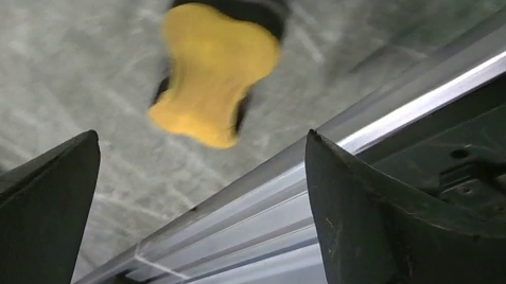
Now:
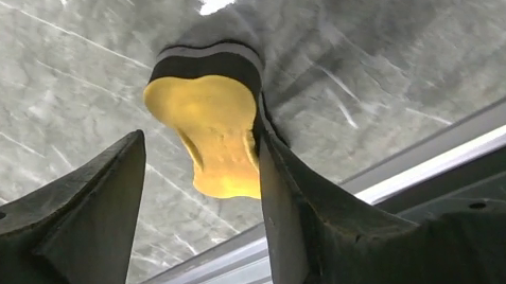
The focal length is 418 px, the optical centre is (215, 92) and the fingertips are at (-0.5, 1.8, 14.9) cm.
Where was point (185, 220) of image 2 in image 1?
[174, 169]
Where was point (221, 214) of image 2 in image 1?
[206, 162]
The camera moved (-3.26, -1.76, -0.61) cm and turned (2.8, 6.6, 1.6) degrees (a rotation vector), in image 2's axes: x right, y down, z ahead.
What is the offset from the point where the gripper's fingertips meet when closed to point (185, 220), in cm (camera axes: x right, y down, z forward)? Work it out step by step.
Match in image 1: (174, 169)
Lens distortion: small
With the camera's turn undone = (174, 169) rotated by (-2.8, -6.6, -1.6) degrees = (126, 194)
Parallax in x = 126 − 185 = -59 px
Pixels from centre = 126 − 215 = -89 px
Depth = (focal length × move right − pixels from centre × move ahead) ÷ parallax = (418 × (-3.26) − (-89) × (-0.61)) ÷ (-59) = (-1362.68 − 54.29) ÷ (-59) = -1416.97 ÷ (-59) = 24.0 cm
Right of the camera = (x − centre x) × depth ÷ focal length = (185 − 215) × 24.0 ÷ 418 = -1.7 cm
Down from the camera = (y − centre y) × depth ÷ focal length = (220 − 92) × 24.0 ÷ 418 = 7.3 cm
From the fingertips = (right, down, depth) − fingertips = (-1.7, 7.3, 24.0) − (-0.5, 1.8, 14.9) = (-1.2, 5.5, 9.1) cm
Between the fingers? no
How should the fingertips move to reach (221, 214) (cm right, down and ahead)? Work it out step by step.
Match in image 1: (206, 162)
Lens distortion: small
With the camera's turn undone = (206, 162) rotated by (-2.8, -6.6, -1.6) degrees = (159, 185)
Parallax in x = 159 − 221 = -62 px
Pixels from centre = 159 − 215 = -56 px
Depth = (focal length × move right − pixels from centre × move ahead) ÷ parallax = (418 × (-3.26) − (-56) × (-0.61)) ÷ (-62) = (-1362.68 − 34.16) ÷ (-62) = -1396.84 ÷ (-62) = 22.5 cm
Right of the camera = (x − centre x) × depth ÷ focal length = (221 − 215) × 22.5 ÷ 418 = 0.3 cm
Down from the camera = (y − centre y) × depth ÷ focal length = (214 − 92) × 22.5 ÷ 418 = 6.6 cm
From the fingertips = (right, down, depth) − fingertips = (0.3, 6.6, 22.5) − (-0.5, 1.8, 14.9) = (0.8, 4.8, 7.6) cm
Between the fingers? no
